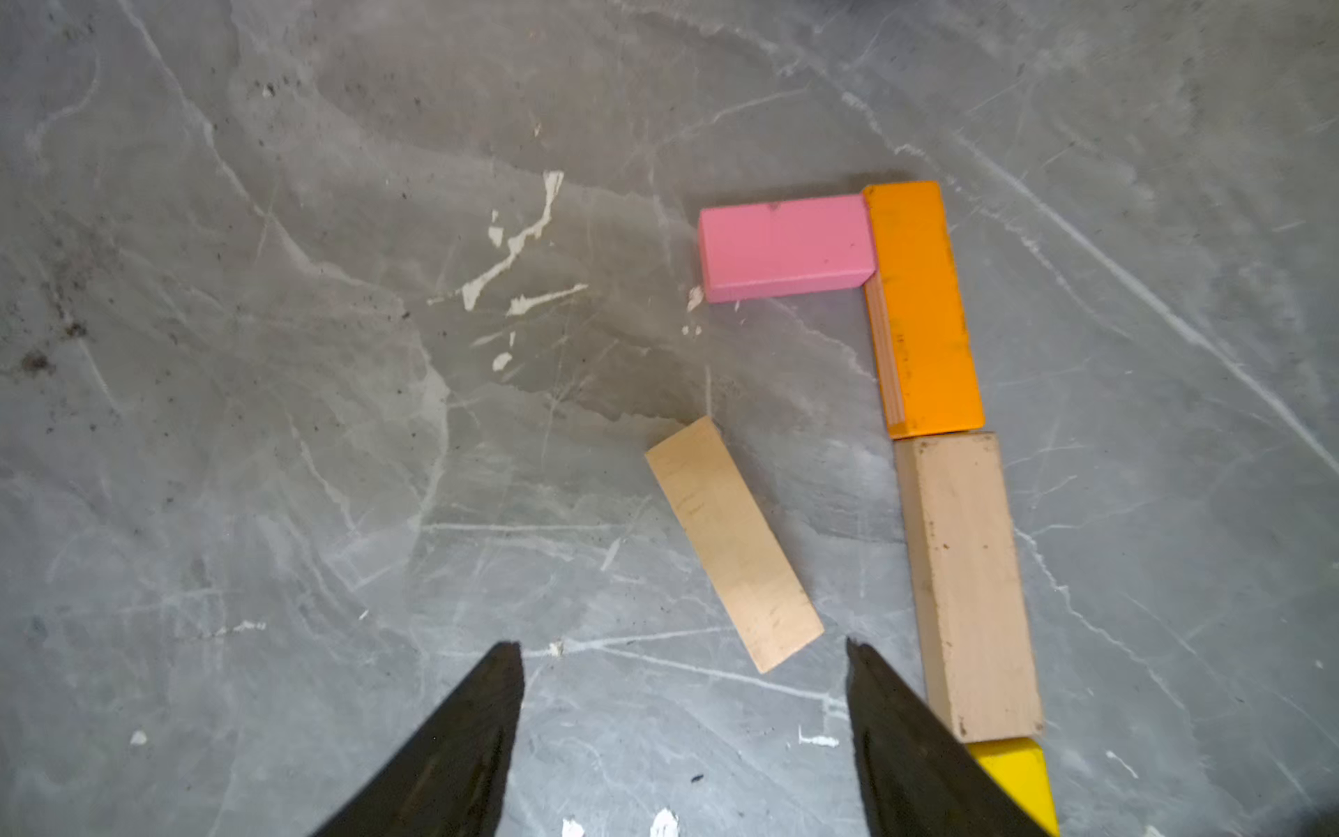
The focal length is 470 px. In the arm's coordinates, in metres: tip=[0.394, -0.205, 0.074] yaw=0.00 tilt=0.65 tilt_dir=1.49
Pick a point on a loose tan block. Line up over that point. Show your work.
Loose tan block: at (731, 540)
Spot straight below the gripper: (661, 597)
Gap right in the image ≈ 0.022 m
Gap up in the image ≈ 0.019 m
Image right, in the arm's axes = (cos(yaw), sin(yaw)) = (cos(0.00), sin(0.00)) = (1.000, 0.000)
Image up, in the arm's axes = (-sin(yaw), cos(yaw)) = (0.000, 1.000)
Move = gap right × image right + gap up × image up = 0.022 × (1.000, 0.000) + 0.019 × (0.000, 1.000) = (0.022, 0.019) m
Goal = tip + move = (0.394, -0.205) + (0.022, 0.019) = (0.416, -0.186) m
Length of the move = √(0.022² + 0.019²) = 0.029 m
Already lined up (within 0.02 m)? 0.029 ≥ 0.02, so no
